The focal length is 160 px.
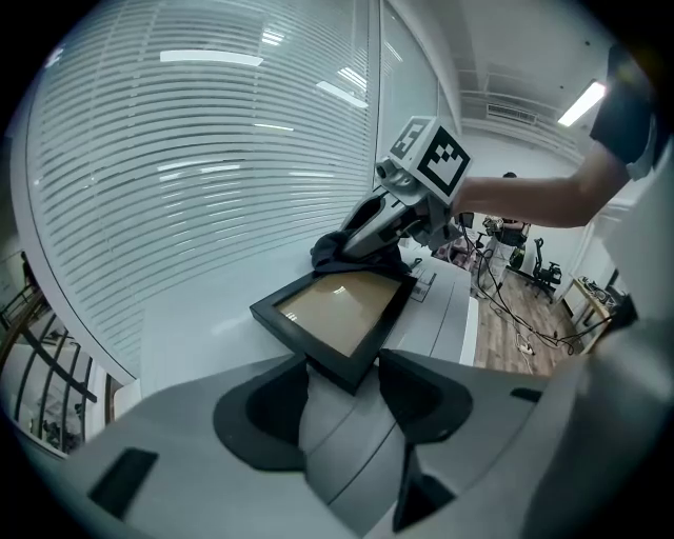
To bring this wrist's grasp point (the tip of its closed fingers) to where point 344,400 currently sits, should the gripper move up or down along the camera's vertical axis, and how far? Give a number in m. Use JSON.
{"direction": "down", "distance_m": 0.031}

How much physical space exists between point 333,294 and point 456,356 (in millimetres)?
129

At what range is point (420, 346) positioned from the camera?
12.7 cm

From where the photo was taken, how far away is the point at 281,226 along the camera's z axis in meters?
0.478

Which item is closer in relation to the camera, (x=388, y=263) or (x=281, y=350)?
(x=281, y=350)

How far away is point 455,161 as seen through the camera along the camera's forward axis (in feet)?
0.381

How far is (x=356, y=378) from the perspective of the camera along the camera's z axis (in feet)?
0.310

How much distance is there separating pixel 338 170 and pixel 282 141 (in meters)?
0.249

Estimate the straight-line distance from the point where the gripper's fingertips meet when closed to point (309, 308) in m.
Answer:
0.045

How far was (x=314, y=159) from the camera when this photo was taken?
464mm

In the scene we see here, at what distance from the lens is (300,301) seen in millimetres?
137

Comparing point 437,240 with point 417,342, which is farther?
point 437,240

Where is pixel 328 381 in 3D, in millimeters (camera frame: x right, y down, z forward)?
(-7, 78, 99)

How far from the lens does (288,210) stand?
472 millimetres

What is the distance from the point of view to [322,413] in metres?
0.079

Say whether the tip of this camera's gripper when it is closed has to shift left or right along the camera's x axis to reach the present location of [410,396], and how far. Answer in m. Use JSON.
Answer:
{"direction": "right", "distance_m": 0.027}

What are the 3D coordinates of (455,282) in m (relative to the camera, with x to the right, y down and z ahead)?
(0.187, 0.018, 0.219)

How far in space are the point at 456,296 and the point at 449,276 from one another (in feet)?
0.189

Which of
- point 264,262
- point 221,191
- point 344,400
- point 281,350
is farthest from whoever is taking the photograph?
point 221,191

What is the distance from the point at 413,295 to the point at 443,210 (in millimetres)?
109

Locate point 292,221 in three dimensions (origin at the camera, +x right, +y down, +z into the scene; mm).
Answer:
(-151, -165, 500)

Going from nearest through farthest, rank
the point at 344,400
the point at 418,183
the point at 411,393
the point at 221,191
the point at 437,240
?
the point at 411,393 < the point at 344,400 < the point at 418,183 < the point at 437,240 < the point at 221,191

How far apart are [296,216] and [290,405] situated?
517 millimetres

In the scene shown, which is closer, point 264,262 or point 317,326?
point 317,326

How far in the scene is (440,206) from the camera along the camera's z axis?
14.7 cm

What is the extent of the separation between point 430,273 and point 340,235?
16.1cm

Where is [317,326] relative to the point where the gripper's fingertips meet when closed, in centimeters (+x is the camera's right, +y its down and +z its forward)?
(-2.4, -1.0, 1.1)
